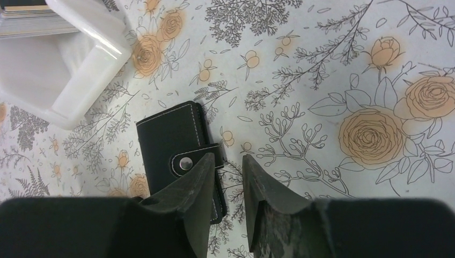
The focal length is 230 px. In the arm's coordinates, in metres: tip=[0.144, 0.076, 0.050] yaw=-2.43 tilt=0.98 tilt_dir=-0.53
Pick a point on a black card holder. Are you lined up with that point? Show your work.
Black card holder: pixel (173, 135)
Going straight down, the gripper lands at: (253, 155)
Error right in the image ≈ -0.070 m
Error up in the image ≈ 0.017 m
Image right, in the arm's axes = (cos(yaw), sin(yaw)) = (cos(-2.43), sin(-2.43)) = (-0.757, -0.653)
Image up, in the arm's axes = (-sin(yaw), cos(yaw)) = (0.653, -0.757)
Move = error right * image right + error up * image up = -0.070 * (-0.757, -0.653) + 0.017 * (0.653, -0.757) = (0.064, 0.033) m
Goal = tip + move = (0.144, 0.076) + (0.064, 0.033) = (0.208, 0.109) m
Distance to move = sqrt(0.064^2 + 0.033^2) = 0.072 m
Lined up (within 0.02 m)? 0.072 >= 0.02, so no
